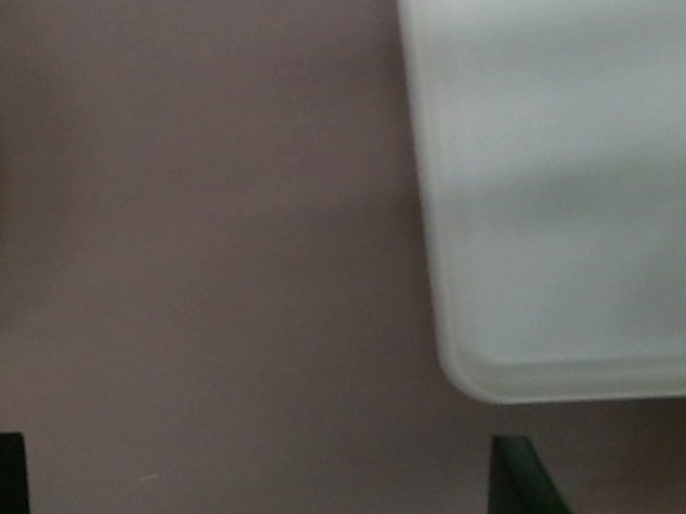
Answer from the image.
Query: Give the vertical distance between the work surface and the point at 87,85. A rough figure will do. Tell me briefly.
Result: Its height is 0.00 m.
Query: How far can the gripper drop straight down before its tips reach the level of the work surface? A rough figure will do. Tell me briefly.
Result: The drop is 0.26 m.
